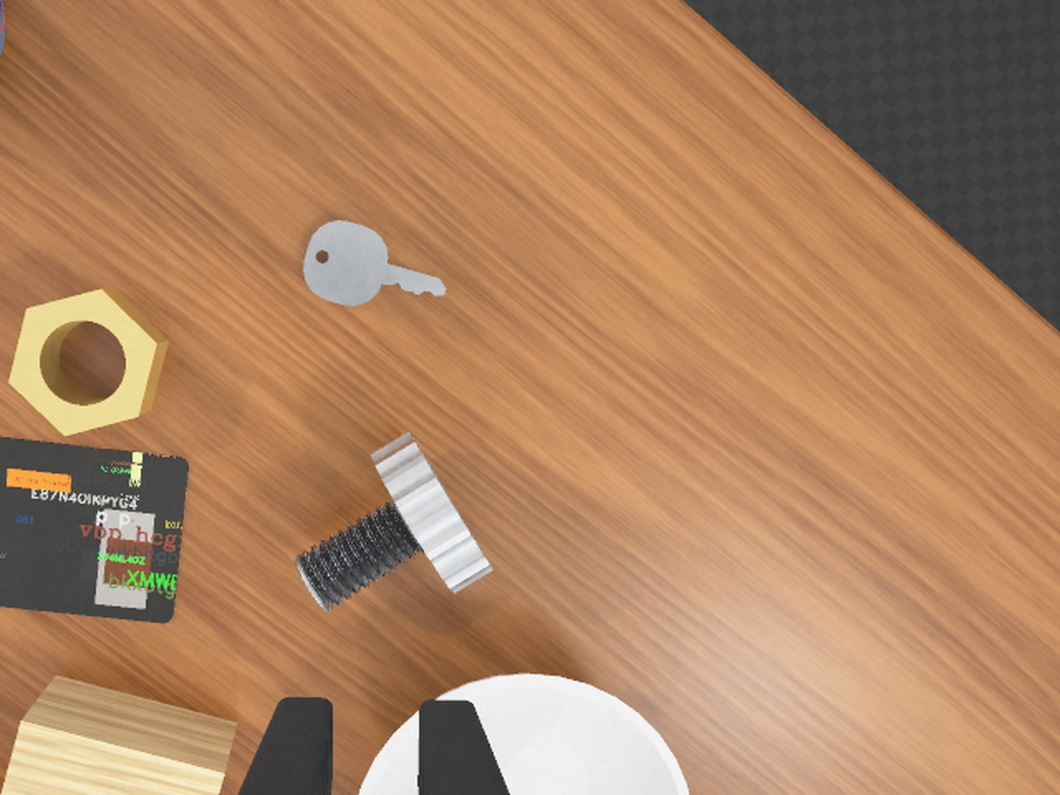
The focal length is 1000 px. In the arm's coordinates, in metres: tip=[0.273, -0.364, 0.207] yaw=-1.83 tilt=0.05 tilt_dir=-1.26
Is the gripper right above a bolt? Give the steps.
Bolt: pixel (393, 535)
Where the gripper would land: (356, 479)
Offset right in the image ≈ 0.010 m
Offset up in the image ≈ -0.012 m
Image right, in the arm's axes = (cos(yaw), sin(yaw)) = (cos(-1.83), sin(-1.83)) = (-0.256, -0.967)
Image up, in the arm's axes = (-sin(yaw), cos(yaw)) = (0.967, -0.256)
Move = offset right × image right + offset up × image up = 0.010 × (-0.256, -0.967) + (-0.012) × (0.967, -0.256) = (-0.014, -0.007) m
Goal = tip + move = (0.273, -0.364) + (-0.014, -0.007) = (0.259, -0.371) m
Length of the move = √((-0.014)² + (-0.007)²) = 0.016 m
Lined up (within 0.02 m)? 0.016 < 0.02, so yes
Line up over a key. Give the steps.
Key: pixel (356, 265)
Where the gripper would land: (356, 479)
Offset right in the image ≈ -0.001 m
Offset up in the image ≈ 0.067 m
Image right, in the arm's axes = (cos(yaw), sin(yaw)) = (cos(-1.83), sin(-1.83)) = (-0.256, -0.967)
Image up, in the arm's axes = (-sin(yaw), cos(yaw)) = (0.967, -0.256)
Move = offset right × image right + offset up × image up = -0.001 × (-0.256, -0.967) + 0.067 × (0.967, -0.256) = (0.065, -0.016) m
Goal = tip + move = (0.273, -0.364) + (0.065, -0.016) = (0.338, -0.380) m
Length of the move = √(0.065² + (-0.016)²) = 0.067 m
Lined up already (within 0.02 m)? 0.067 ≥ 0.02, so no
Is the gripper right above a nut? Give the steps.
Nut: pixel (50, 380)
Where the gripper would land: (356, 479)
Offset right in the image ≈ -0.092 m
Offset up in the image ≈ 0.030 m
Image right, in the arm's axes = (cos(yaw), sin(yaw)) = (cos(-1.83), sin(-1.83)) = (-0.256, -0.967)
Image up, in the arm's axes = (-sin(yaw), cos(yaw)) = (0.967, -0.256)
Move = offset right × image right + offset up × image up = -0.092 × (-0.256, -0.967) + 0.030 × (0.967, -0.256) = (0.053, 0.081) m
Goal = tip + move = (0.273, -0.364) + (0.053, 0.081) = (0.326, -0.283) m
Length of the move = √(0.053² + 0.081²) = 0.097 m
Lined up (within 0.02 m)? 0.097 ≥ 0.02, so no
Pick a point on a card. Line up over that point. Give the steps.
Card: pixel (42, 525)
Where the gripper would land: (356, 479)
Offset right in the image ≈ -0.098 m
Offset up in the image ≈ -0.017 m
Image right, in the arm's axes = (cos(yaw), sin(yaw)) = (cos(-1.83), sin(-1.83)) = (-0.256, -0.967)
Image up, in the arm's axes = (-sin(yaw), cos(yaw)) = (0.967, -0.256)
Move = offset right × image right + offset up × image up = -0.098 × (-0.256, -0.967) + (-0.017) × (0.967, -0.256) = (0.009, 0.099) m
Goal = tip + move = (0.273, -0.364) + (0.009, 0.099) = (0.282, -0.265) m
Length of the move = √(0.009² + 0.099²) = 0.099 m
Lined up already (within 0.02 m)? 0.099 ≥ 0.02, so no
